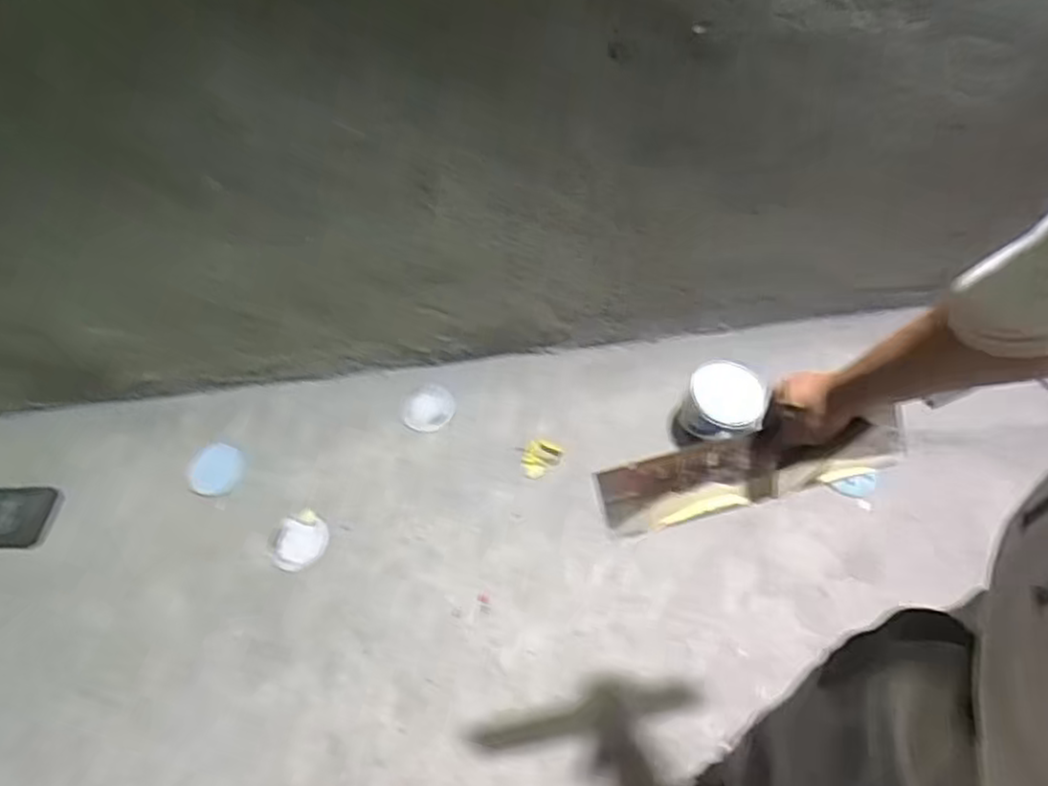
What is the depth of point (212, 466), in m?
1.513
